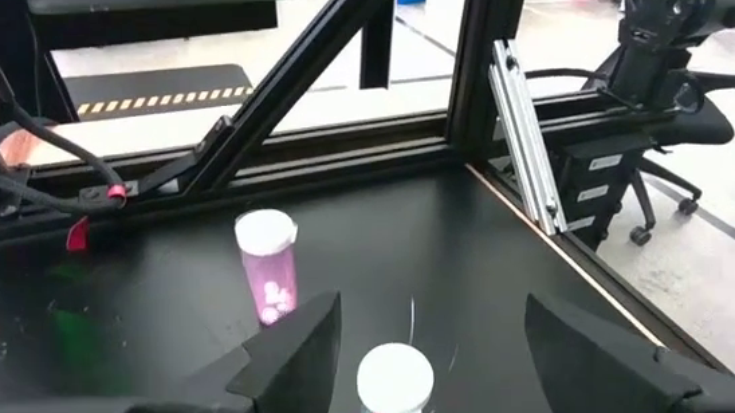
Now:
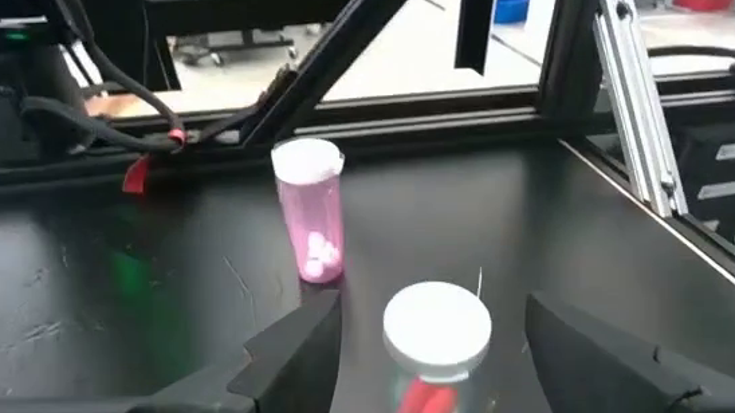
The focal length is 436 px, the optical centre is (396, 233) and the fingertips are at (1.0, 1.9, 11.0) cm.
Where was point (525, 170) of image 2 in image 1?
[437, 197]
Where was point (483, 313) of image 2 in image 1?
[426, 365]
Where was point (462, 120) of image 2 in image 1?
[380, 154]
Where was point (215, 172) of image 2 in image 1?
[157, 219]
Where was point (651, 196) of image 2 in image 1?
[539, 217]
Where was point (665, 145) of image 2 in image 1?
[547, 176]
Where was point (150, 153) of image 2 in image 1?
[91, 214]
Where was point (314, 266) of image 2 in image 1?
[272, 312]
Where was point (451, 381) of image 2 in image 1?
out of view
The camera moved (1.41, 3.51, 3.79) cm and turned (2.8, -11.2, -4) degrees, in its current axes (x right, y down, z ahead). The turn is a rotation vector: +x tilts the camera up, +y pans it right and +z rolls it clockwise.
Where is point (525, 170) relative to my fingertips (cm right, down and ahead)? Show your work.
Same point in image 1: (437, 197)
Lens distortion: small
With the camera's turn undone = (437, 197) rotated by (-2.8, 11.2, 4) degrees = (527, 224)
Shift in y = 224 - 170 = 54 px
Pixels from centre = 224 - 233 = -9 px
Depth = (focal length * move down - pixels from centre * move ahead) / shift = (436 * 3.51 - (-9) * 3.79) / 54 = (1530.36 - (-34.11)) / 54 = 1564.47 / 54 = 29.0 cm
Right of the camera = (x - centre x) * depth / focal length = (525 - 396) * 29.0 / 436 = 8.6 cm
Down from the camera = (y - centre y) * depth / focal length = (170 - 233) * 29.0 / 436 = -4.2 cm
Offset = (right, down, depth) - fingertips = (8.6, -4.2, 29.0) - (1.0, 1.9, 11.0) = (7.6, -6.1, 18.0) cm
If I closed now, would that point be between the fingertips? no
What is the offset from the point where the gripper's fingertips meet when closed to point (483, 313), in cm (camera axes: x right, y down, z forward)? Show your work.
Same point in image 1: (426, 365)
Lens distortion: small
With the camera's turn undone = (426, 365) rotated by (-2.8, 11.2, 4) degrees = (504, 398)
Shift in y = 398 - 313 = 85 px
Pixels from centre = 398 - 233 = 165 px
Depth = (focal length * move down - pixels from centre * move ahead) / shift = (436 * 3.51 - 165 * 3.79) / 85 = (1530.36 - 625.35) / 85 = 905.01 / 85 = 10.6 cm
Right of the camera = (x - centre x) * depth / focal length = (483 - 396) * 10.6 / 436 = 2.1 cm
Down from the camera = (y - centre y) * depth / focal length = (313 - 233) * 10.6 / 436 = 1.9 cm
Offset = (right, down, depth) - fingertips = (2.1, 1.9, 10.6) - (1.0, 1.9, 11.0) = (1.1, 0.0, -0.4) cm
If I closed now, would that point be between the fingertips? yes
